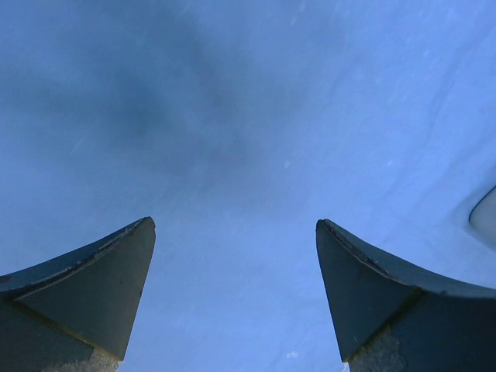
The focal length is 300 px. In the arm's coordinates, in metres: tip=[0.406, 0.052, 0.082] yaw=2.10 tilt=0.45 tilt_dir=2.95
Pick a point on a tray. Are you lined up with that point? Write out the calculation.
Tray: pixel (486, 218)
Going straight down, the gripper lands at: (209, 167)
Offset right in the picture: about 0.287 m
Offset up in the picture: about -0.097 m
Picture right, in the arm's axes = (cos(yaw), sin(yaw)) = (cos(2.10), sin(2.10)) = (-0.505, 0.863)
Picture up, in the arm's axes = (-sin(yaw), cos(yaw)) = (-0.863, -0.505)
Move = offset right * picture right + offset up * picture up = 0.287 * (-0.505, 0.863) + (-0.097) * (-0.863, -0.505) = (-0.061, 0.297) m
Target = tip + move = (0.406, 0.052) + (-0.061, 0.297) = (0.345, 0.349) m
Length of the move = sqrt((-0.061)^2 + 0.297^2) = 0.303 m
Lined up (within 0.02 m)? 0.303 >= 0.02, so no
